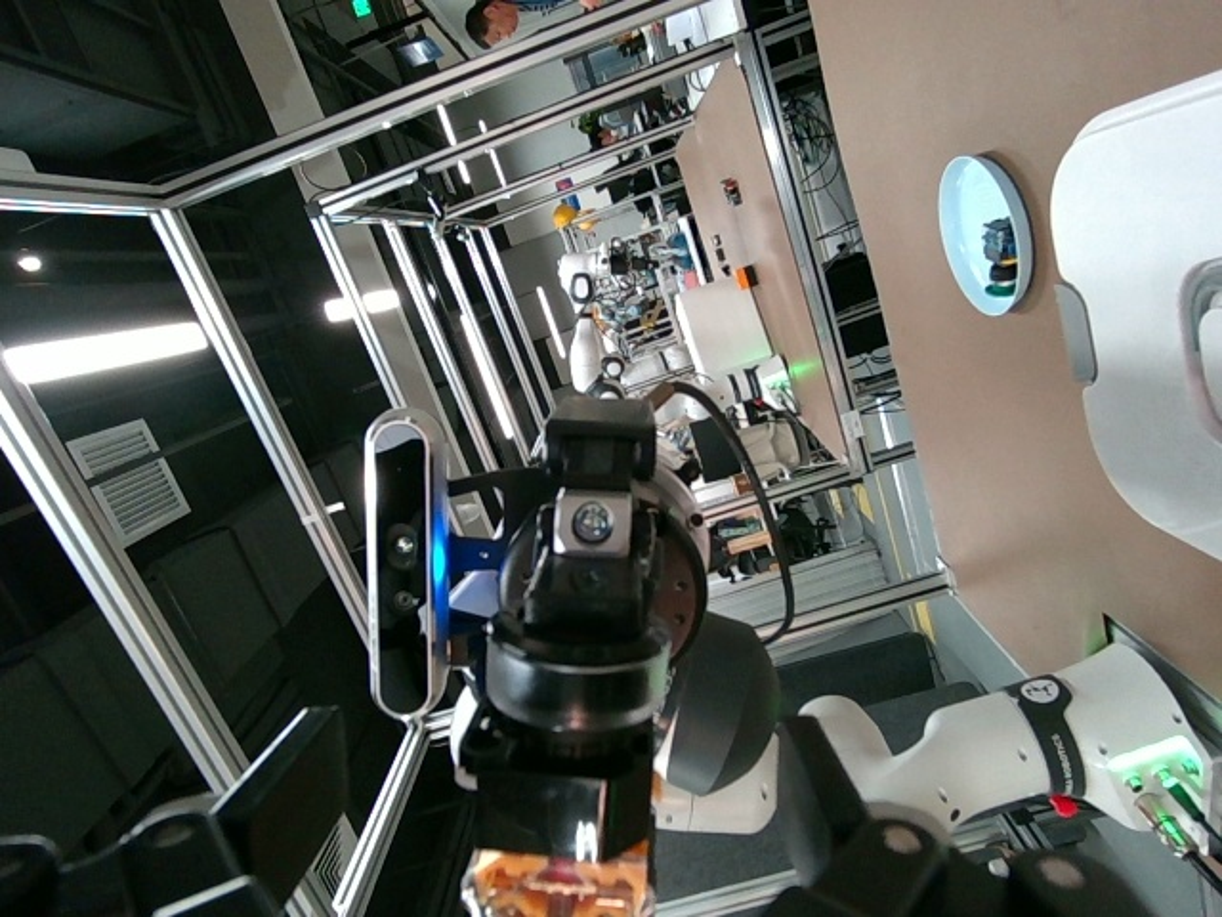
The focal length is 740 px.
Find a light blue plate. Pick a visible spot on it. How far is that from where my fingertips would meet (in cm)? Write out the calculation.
Where the fingertips would meet: pixel (567, 730), depth: about 16.4 cm
Light blue plate: pixel (978, 191), depth: about 82.5 cm
Ahead = object depth - fingertip depth = 82.5 - 16.4 = 66.1 cm
Right of the fingertips: about 41.9 cm
Down from the fingertips: about -36.3 cm
Straight-line distance = sqrt(ahead^2 + right^2 + down^2) = sqrt(66.1^2 + 41.9^2 + (-36.3)^2) = 86.3 cm
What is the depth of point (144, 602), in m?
0.960
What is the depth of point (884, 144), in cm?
108.4
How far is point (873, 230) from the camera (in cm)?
127.0
